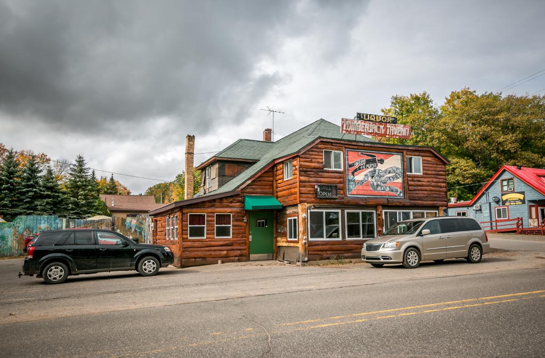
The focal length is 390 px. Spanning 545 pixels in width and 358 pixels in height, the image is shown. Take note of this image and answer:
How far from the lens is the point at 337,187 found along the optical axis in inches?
742

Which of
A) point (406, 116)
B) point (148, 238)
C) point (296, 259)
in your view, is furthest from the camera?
point (406, 116)

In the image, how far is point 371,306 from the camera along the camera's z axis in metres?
7.56

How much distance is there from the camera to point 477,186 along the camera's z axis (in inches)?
1861

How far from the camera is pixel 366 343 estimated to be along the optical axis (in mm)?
5273

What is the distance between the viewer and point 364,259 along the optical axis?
15.3 metres

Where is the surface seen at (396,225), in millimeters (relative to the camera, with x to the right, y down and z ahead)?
(5178, 1948, 16219)

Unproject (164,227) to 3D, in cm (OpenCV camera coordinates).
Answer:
(-650, 294, 2338)

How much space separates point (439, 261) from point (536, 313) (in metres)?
10.3

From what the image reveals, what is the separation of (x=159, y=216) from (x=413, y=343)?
71.9 ft

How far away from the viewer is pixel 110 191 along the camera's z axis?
76.1 m

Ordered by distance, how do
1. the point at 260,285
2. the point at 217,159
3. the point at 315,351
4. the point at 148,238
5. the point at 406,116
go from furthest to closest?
the point at 406,116 → the point at 148,238 → the point at 217,159 → the point at 260,285 → the point at 315,351

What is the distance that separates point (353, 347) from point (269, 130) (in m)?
28.6

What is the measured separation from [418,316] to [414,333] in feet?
3.38

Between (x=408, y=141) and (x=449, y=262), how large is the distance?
2945cm

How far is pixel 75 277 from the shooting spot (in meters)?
14.6

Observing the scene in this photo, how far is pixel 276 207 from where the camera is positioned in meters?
19.6

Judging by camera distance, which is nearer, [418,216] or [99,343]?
[99,343]

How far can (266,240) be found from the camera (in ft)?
68.1

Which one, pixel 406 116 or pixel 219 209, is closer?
pixel 219 209

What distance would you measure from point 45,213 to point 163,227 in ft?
68.9

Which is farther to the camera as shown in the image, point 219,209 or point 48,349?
point 219,209

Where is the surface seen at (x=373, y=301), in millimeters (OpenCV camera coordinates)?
(2090, 2543, 8055)
